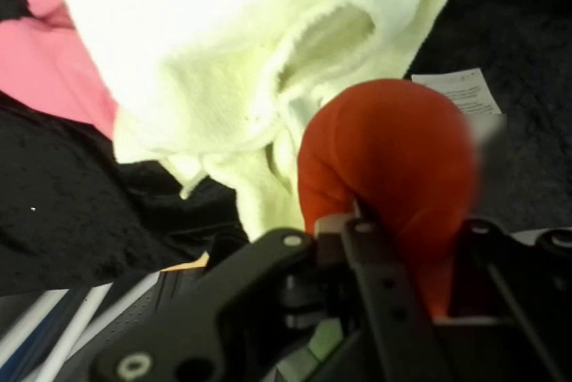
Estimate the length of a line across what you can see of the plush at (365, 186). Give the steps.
Real size ≈ 5.2 cm
Edge pixels: (297, 170), (470, 211)
Apparent size = √((470 - 297)² + (211 - 170)²) = 178 px
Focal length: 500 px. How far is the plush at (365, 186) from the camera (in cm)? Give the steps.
Depth = focal length · real size / apparent size = 500 · 5.2 / 178 = 14.6 cm
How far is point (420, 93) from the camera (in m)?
0.146
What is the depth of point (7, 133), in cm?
39.7
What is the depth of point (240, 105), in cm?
21.6
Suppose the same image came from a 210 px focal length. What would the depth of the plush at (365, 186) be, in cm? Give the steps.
Depth = focal length · real size / apparent size = 210 · 5.2 / 178 = 6.1 cm
